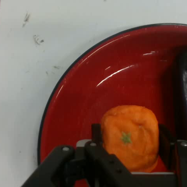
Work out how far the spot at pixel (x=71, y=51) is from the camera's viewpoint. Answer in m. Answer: The z-distance from the camera to the spot at pixel (x=71, y=51) is 0.290 m.
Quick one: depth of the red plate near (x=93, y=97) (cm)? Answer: Along the camera's viewing axis, the red plate near (x=93, y=97) is 26.9 cm out.
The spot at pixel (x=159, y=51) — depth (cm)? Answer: The distance from the camera to the spot at pixel (x=159, y=51) is 26.3 cm.
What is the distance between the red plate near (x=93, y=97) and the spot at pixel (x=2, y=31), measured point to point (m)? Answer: The direct distance between the red plate near (x=93, y=97) and the spot at pixel (x=2, y=31) works out to 0.152 m.
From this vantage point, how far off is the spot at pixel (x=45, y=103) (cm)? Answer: Relative to the camera, the spot at pixel (x=45, y=103) sits at a depth of 27.9 cm.
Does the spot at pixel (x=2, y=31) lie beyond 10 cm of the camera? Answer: yes
